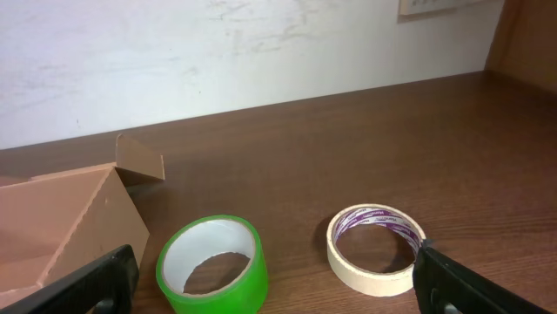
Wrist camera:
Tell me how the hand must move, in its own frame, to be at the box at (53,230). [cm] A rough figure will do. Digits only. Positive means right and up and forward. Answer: -25, -13, +17
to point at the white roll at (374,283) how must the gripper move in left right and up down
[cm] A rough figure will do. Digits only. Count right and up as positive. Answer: +8, -12
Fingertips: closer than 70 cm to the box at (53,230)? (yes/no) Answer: yes
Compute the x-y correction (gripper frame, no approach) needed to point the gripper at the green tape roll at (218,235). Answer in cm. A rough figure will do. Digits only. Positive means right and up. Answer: -6, -12
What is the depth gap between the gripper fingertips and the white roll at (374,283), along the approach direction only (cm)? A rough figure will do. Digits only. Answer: 10
